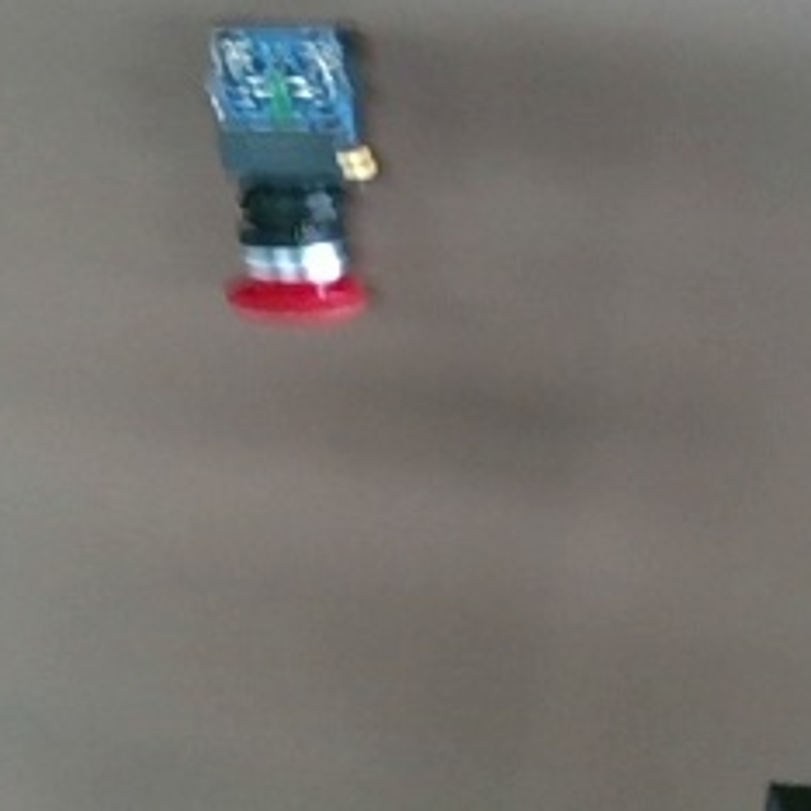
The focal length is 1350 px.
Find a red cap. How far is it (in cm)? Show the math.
Pixel: (265, 299)
Edge pixels: (230, 303), (365, 298)
Size in pixels = sqrt((365 - 230)^2 + (303 - 298)^2) = 135 px
True size: about 3.7 cm
Distance = focal length * true size / size in pixels = 1350 * 3.7 / 135 = 37.0 cm
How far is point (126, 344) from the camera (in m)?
0.404
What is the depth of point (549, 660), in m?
0.424
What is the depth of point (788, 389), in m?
0.389
